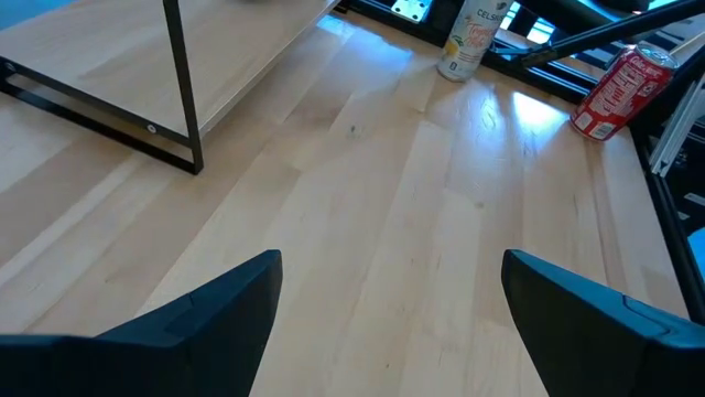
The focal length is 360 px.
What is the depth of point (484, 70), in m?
0.564
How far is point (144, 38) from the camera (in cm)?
34.5
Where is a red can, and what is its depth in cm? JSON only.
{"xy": [637, 76], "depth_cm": 43.8}
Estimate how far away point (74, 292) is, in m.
0.238
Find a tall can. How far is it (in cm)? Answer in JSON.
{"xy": [464, 44], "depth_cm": 48.1}
